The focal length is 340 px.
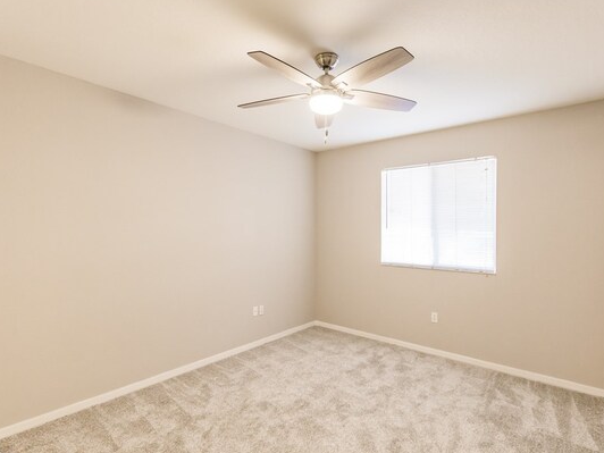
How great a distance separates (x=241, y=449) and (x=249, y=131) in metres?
3.08

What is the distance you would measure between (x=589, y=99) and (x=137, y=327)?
14.2ft

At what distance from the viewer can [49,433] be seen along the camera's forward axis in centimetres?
231

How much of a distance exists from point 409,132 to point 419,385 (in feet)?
8.73

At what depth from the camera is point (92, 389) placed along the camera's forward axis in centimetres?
270

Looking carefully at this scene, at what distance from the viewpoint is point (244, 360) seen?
3608 millimetres

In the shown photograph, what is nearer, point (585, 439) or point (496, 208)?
point (585, 439)

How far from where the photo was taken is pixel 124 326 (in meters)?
2.90

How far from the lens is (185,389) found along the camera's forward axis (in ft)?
9.68

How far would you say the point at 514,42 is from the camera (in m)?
2.01

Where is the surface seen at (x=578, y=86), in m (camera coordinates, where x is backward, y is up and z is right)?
(-2.60, 1.07, 2.11)

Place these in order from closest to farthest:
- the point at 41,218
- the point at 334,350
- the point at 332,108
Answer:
the point at 332,108 → the point at 41,218 → the point at 334,350

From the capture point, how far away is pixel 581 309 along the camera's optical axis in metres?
2.93

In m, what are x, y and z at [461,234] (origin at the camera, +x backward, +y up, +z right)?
(-3.65, -0.09, 1.72)

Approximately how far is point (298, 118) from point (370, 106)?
1204mm

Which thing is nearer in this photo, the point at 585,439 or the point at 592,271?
the point at 585,439

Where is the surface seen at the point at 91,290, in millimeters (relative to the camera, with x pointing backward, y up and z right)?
(-2706, -508, -1678)

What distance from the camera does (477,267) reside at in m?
3.54

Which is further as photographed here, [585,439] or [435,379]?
[435,379]

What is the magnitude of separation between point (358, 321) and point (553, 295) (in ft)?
7.18

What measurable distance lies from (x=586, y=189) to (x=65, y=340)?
14.4ft

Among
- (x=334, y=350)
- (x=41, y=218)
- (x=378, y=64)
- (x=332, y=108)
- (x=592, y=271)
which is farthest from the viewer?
(x=334, y=350)

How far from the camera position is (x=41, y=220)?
2444mm
